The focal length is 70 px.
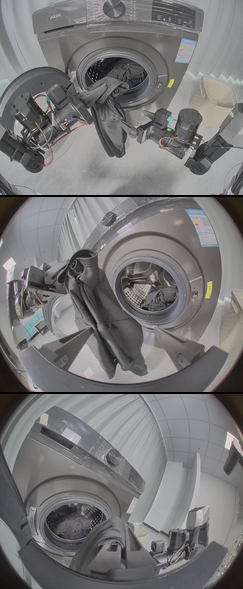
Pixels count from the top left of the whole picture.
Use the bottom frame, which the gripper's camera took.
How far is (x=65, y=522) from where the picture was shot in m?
0.309

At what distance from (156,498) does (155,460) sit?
4.552ft

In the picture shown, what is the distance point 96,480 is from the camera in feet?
0.706

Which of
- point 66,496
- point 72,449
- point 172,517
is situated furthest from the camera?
point 172,517

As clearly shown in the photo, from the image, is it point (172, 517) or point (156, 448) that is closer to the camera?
point (156, 448)

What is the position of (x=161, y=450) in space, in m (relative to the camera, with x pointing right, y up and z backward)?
(1.377, 1.370, -1.790)

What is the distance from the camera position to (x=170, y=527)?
175.4 cm

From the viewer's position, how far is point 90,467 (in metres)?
0.187

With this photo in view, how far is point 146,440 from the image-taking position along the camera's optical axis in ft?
3.780

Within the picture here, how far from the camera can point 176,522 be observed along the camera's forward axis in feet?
5.575

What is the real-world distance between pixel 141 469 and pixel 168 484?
1644 millimetres

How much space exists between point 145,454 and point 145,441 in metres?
0.290

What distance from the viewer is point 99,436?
174 millimetres

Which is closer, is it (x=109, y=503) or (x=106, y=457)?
(x=106, y=457)

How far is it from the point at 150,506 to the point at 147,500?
614 mm

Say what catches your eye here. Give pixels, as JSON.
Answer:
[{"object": "cloth", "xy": [106, 536]}]

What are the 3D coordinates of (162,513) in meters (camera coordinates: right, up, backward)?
(1.465, -0.770, -2.026)

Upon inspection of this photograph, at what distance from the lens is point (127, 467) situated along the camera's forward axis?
0.290 metres
